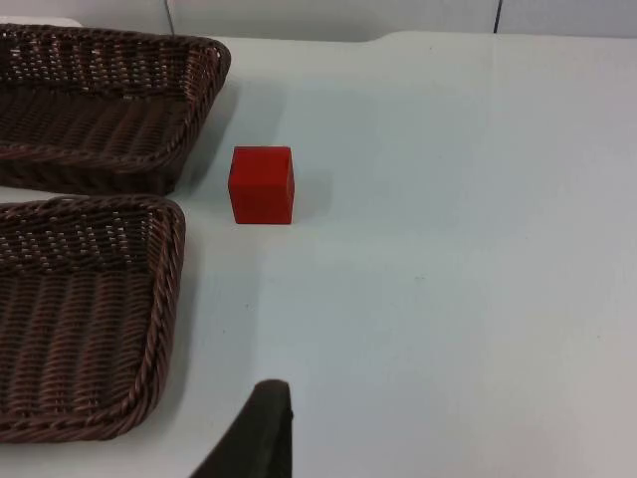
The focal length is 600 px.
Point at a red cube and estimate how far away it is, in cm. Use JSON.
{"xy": [261, 183], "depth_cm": 49.6}
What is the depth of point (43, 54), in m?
0.638
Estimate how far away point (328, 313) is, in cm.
46.8
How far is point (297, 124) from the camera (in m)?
0.620
